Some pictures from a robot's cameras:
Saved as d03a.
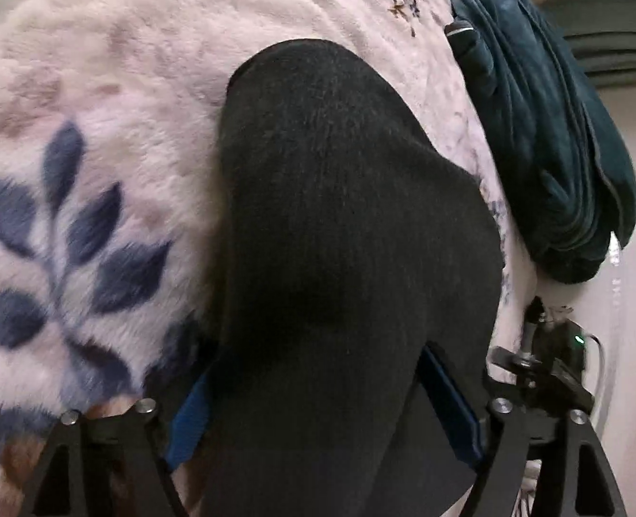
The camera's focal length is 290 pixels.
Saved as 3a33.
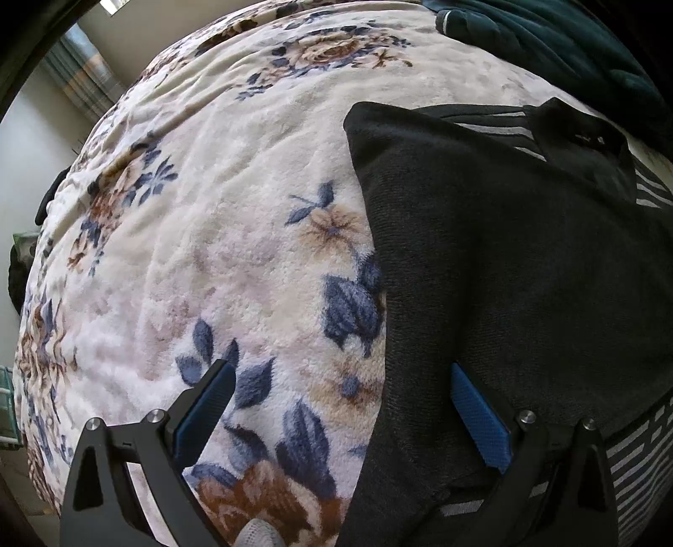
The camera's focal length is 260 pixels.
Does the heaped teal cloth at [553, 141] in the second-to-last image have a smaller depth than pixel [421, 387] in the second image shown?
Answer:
no
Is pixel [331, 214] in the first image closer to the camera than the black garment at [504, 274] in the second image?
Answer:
yes
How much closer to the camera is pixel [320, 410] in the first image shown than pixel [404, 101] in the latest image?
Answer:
8.4 cm
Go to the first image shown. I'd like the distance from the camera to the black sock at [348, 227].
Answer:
9.2 cm
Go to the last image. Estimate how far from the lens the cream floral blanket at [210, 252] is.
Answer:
14.8 cm
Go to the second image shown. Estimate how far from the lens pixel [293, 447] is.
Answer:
10.7 cm
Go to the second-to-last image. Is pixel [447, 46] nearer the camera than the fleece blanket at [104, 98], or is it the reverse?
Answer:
the fleece blanket at [104, 98]
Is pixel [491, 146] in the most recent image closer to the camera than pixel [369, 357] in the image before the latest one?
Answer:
no
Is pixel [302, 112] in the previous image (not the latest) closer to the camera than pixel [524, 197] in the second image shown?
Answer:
yes
